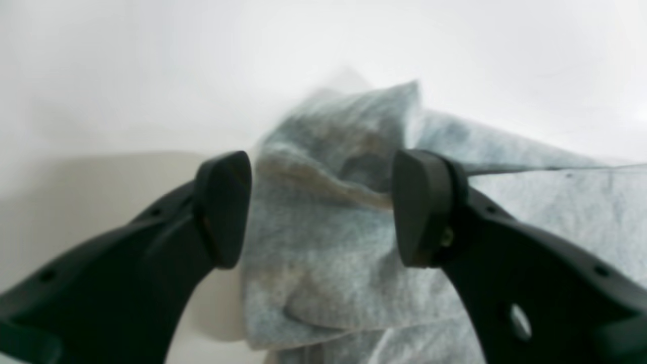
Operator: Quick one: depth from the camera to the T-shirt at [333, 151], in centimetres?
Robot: It's roughly 11.7 cm from the lens.
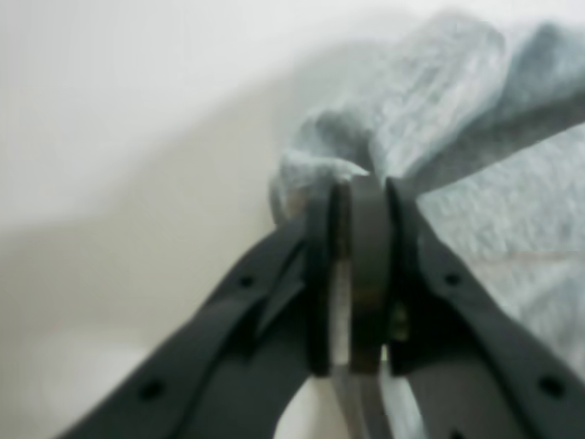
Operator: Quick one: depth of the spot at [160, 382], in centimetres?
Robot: It's roughly 6.5 cm from the lens.
